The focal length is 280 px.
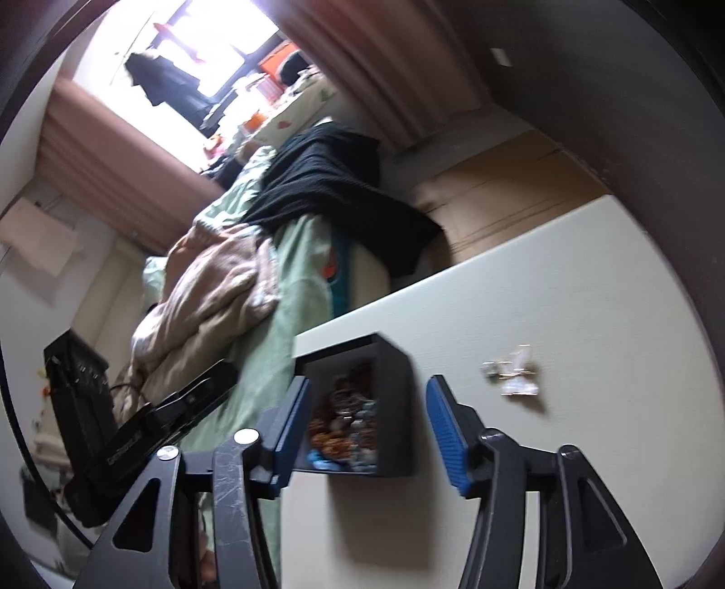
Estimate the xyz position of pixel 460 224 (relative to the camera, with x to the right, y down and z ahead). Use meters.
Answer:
(0.325, -0.304, 0.903)

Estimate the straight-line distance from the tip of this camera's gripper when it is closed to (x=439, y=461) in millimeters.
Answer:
121

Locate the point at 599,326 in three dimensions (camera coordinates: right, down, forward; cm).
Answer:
(17.8, 1.1, 15.8)

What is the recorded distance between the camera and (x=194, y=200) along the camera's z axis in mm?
1490

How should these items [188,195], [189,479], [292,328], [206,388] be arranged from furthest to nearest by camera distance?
[188,195], [292,328], [206,388], [189,479]

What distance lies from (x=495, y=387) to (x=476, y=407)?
0.022 metres

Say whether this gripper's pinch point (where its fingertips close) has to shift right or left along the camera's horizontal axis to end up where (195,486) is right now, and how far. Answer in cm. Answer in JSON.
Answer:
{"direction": "left", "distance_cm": 5.4}

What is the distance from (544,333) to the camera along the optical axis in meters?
0.190

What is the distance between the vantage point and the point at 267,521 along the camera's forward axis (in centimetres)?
25.7

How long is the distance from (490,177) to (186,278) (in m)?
1.052

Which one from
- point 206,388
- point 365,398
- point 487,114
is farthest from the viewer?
point 487,114

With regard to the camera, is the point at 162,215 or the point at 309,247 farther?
the point at 162,215

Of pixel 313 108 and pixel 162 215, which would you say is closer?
pixel 313 108

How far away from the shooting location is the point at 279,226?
63.1 cm

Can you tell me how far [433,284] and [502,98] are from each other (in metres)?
1.376

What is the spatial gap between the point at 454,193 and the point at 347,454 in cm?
104.2

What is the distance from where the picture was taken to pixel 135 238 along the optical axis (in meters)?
1.596

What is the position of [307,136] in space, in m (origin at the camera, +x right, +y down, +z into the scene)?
(-0.243, -0.720, 0.964)

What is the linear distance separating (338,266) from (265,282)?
0.204m

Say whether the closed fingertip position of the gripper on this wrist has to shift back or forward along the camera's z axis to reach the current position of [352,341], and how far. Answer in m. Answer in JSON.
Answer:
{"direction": "forward", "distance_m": 0.110}

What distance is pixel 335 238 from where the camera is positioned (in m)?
0.683

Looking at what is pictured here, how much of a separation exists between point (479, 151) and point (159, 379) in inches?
56.91

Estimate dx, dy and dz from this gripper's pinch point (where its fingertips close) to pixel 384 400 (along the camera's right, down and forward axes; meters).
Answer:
(0.012, 0.029, 0.071)

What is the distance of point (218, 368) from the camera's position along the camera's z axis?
156mm

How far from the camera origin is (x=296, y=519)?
23.7 cm

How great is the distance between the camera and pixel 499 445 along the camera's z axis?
6.9 cm

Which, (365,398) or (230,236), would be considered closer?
(365,398)
